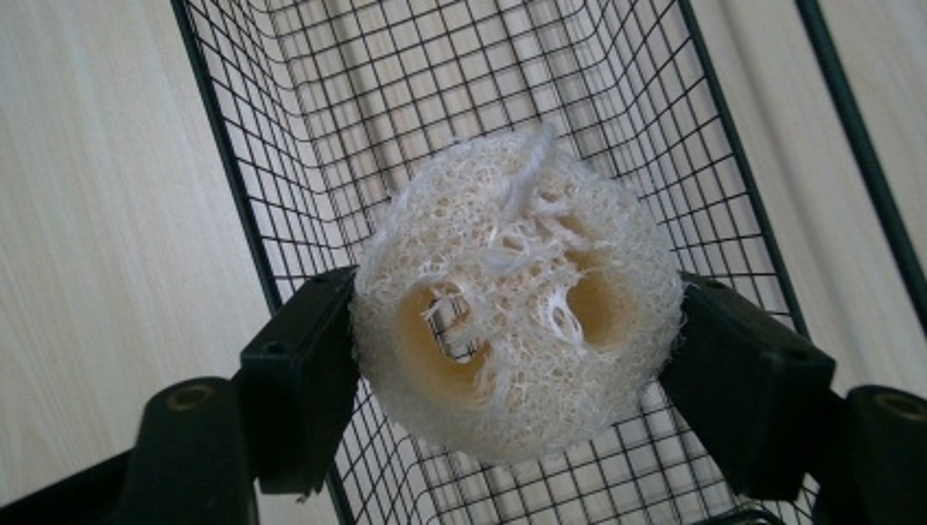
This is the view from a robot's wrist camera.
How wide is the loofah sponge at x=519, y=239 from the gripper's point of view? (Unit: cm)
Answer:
That'd be about 5.3cm.
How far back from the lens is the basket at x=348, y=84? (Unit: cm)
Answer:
It's roughly 22.3cm from the lens.
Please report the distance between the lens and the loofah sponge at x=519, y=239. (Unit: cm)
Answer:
7.8cm, roughly.
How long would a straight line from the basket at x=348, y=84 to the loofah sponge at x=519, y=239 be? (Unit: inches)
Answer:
That's roughly 7.0in.
